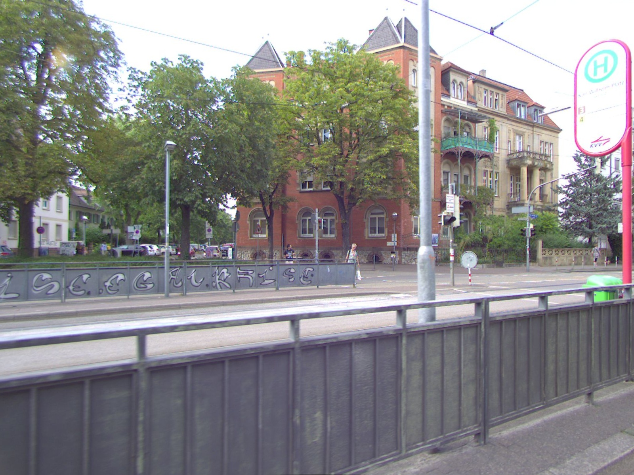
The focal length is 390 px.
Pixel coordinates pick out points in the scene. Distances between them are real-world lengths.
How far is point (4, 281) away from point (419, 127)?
10.3 meters

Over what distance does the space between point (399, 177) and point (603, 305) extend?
92.6 ft

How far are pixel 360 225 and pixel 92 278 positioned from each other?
2452 cm

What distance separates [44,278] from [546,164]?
4194 cm

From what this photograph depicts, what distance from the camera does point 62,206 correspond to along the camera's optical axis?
44725 mm

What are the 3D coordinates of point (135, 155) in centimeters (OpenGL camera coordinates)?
(-842, 367, -1828)

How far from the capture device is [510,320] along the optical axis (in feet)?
25.0

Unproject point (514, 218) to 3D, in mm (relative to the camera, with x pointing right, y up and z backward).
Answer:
(15662, 1431, -30820)

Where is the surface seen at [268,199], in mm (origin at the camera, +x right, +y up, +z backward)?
(-3920, 2974, -31814)

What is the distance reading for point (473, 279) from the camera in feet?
53.9

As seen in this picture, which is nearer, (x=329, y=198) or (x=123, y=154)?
(x=123, y=154)

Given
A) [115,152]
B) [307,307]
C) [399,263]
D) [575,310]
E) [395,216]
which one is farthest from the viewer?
[395,216]

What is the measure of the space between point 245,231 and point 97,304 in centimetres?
2787

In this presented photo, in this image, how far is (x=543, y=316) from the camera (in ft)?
26.0

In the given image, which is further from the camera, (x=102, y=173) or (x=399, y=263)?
(x=399, y=263)

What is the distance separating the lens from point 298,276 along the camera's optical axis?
41.9 ft

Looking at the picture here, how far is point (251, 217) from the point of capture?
119 ft

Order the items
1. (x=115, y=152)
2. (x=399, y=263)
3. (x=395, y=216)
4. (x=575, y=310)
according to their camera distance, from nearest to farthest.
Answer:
1. (x=575, y=310)
2. (x=115, y=152)
3. (x=399, y=263)
4. (x=395, y=216)

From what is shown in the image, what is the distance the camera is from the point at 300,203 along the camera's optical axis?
34.9 m

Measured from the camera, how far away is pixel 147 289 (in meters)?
10.5

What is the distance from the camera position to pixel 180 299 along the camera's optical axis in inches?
355

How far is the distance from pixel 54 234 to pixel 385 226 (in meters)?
36.4

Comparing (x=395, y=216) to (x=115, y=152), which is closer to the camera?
(x=115, y=152)
